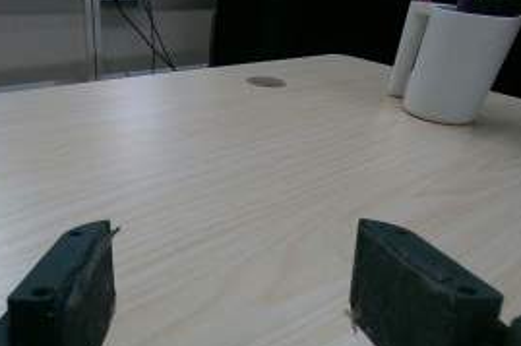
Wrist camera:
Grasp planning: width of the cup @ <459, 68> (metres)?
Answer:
Approximately 0.101 m
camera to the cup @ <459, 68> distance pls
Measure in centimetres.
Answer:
Approximately 37.4 cm
